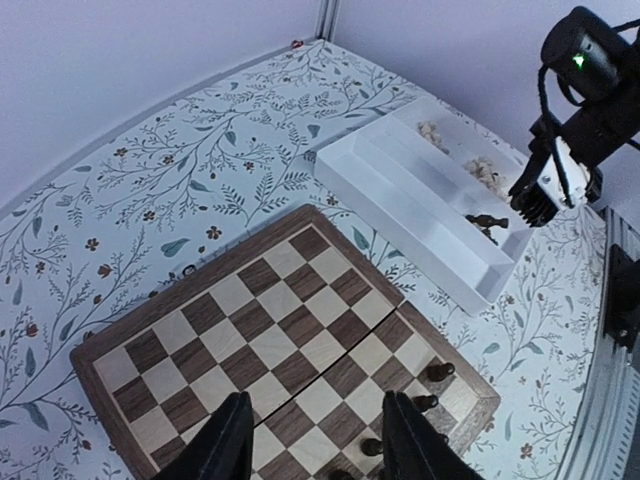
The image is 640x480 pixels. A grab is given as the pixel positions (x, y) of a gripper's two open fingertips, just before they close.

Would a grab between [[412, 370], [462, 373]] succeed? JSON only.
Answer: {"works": true}

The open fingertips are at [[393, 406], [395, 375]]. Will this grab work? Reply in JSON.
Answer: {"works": false, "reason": "misses"}

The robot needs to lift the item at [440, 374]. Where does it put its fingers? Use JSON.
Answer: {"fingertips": [[438, 358], [438, 387]]}

